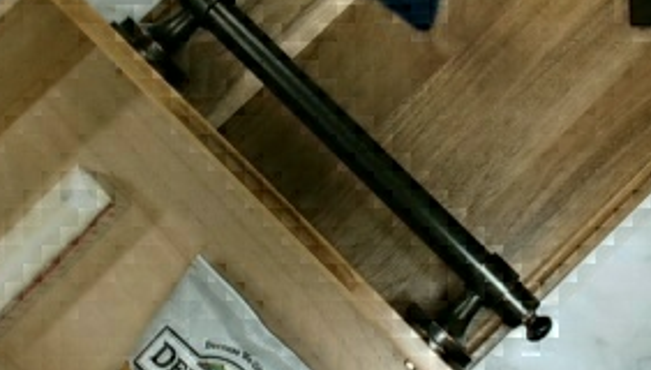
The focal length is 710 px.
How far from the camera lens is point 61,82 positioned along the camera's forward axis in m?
0.470

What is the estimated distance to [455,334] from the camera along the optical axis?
1.175 ft

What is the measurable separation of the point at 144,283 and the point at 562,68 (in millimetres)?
295

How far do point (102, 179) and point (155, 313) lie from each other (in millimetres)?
90

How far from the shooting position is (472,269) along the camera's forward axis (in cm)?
36.7

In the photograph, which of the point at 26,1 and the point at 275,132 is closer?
the point at 26,1

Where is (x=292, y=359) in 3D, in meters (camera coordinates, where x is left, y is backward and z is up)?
(0.019, -0.412, -0.100)

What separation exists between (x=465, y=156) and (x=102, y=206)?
22.0 centimetres

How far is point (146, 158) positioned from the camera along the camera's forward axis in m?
0.459

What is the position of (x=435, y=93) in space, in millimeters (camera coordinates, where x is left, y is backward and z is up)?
(-71, -458, 59)

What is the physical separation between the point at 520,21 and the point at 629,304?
19.4cm

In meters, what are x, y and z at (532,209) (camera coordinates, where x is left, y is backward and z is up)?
(-0.130, -0.439, -0.015)

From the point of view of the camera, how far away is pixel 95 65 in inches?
18.56

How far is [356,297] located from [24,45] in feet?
0.805

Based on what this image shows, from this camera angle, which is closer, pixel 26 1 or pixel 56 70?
pixel 26 1

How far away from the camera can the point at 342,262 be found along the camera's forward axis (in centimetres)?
35.4

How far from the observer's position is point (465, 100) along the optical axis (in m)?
0.455

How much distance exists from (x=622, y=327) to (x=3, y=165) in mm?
400

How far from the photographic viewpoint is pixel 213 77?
18.72 inches

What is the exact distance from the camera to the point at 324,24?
0.474 m
